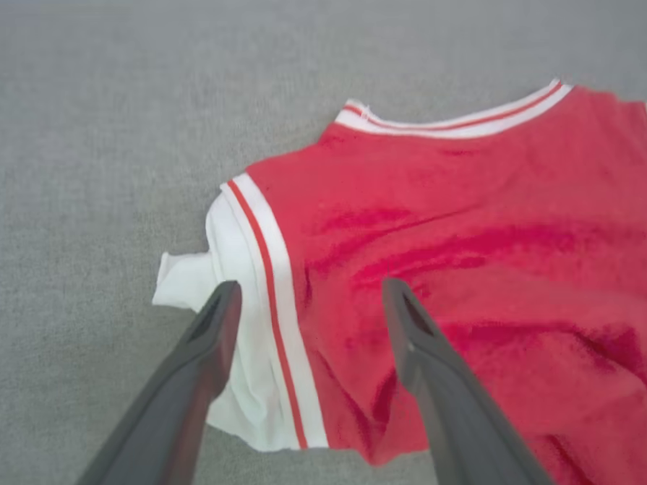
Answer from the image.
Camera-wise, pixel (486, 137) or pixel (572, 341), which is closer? Pixel (572, 341).
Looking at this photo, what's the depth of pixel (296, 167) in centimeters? 20.1 cm.
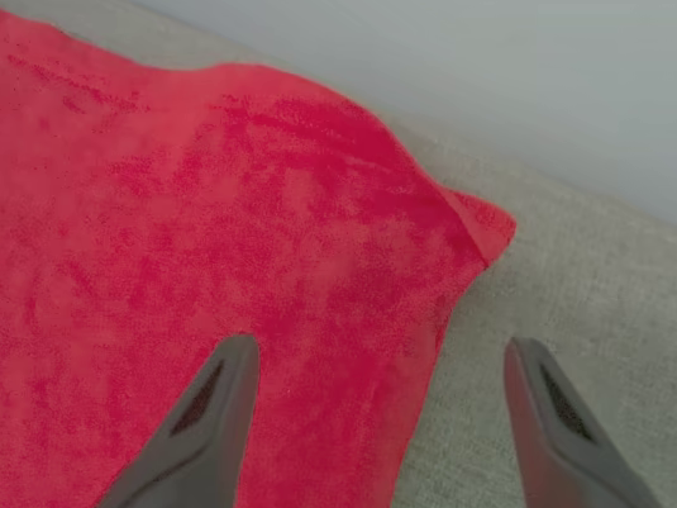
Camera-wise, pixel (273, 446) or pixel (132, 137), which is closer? Pixel (273, 446).
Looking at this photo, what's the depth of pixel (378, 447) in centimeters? 17.6 cm.
